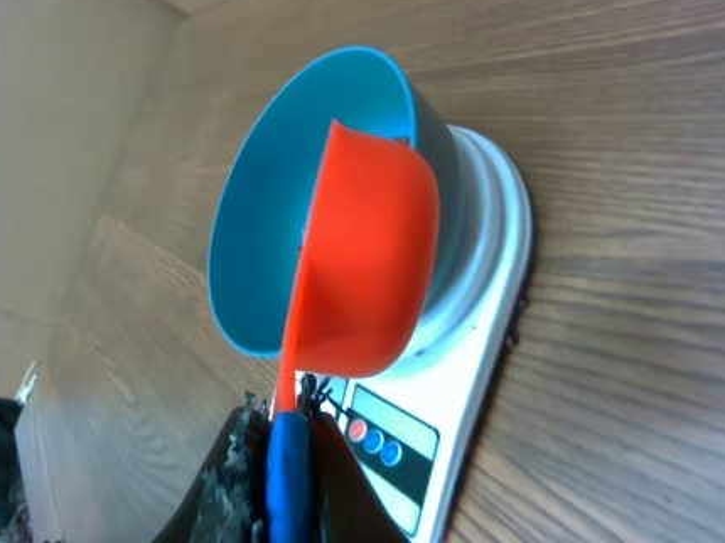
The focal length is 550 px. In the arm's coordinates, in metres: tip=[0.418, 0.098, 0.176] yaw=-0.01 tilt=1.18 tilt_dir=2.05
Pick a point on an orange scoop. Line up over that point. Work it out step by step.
Orange scoop: at (365, 265)
Spot straight below the gripper: (674, 502)
Gap right in the image ≈ 0.010 m (measured in the arm's xy plane; from this camera angle, the point appears left of the landing spot)
Gap up in the image ≈ 0.034 m
Image right, in the arm's axes = (cos(yaw), sin(yaw)) = (cos(-0.01), sin(-0.01)) = (1.000, -0.010)
Image up, in the arm's axes = (-sin(yaw), cos(yaw)) = (0.010, 1.000)
Move = gap right × image right + gap up × image up = 0.010 × (1.000, -0.010) + 0.034 × (0.010, 1.000) = (0.010, 0.034) m
New position = tip + move = (0.418, 0.098) + (0.010, 0.034) = (0.428, 0.132) m
Length of the move = √(0.010² + 0.034²) = 0.035 m
Lined up already (within 0.02 m)? 0.035 ≥ 0.02, so no
